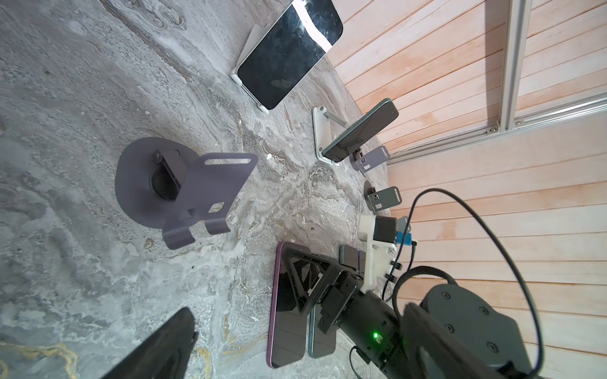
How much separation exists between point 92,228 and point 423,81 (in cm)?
77.2

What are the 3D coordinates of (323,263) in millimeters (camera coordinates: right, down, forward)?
(32, 76, 256)

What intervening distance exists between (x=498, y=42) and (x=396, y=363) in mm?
706

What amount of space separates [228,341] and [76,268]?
0.15 meters

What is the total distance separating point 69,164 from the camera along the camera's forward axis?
0.16 m

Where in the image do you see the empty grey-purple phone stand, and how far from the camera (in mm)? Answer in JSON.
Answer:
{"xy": [203, 187], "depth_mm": 158}

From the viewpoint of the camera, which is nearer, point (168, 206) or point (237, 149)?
point (168, 206)

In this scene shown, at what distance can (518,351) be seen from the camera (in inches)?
6.07

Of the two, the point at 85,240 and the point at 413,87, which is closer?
the point at 85,240

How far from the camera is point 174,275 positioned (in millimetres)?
199

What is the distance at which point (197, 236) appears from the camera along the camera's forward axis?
22.1 cm

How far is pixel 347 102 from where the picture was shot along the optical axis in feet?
2.08

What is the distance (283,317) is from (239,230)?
131 mm

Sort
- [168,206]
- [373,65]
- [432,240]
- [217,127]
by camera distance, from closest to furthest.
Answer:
[168,206] < [217,127] < [373,65] < [432,240]

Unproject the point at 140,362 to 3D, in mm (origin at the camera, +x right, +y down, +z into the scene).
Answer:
(-48, 48, 65)

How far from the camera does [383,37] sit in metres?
0.52

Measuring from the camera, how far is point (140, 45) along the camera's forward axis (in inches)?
8.20

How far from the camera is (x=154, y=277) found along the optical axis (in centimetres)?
18.6
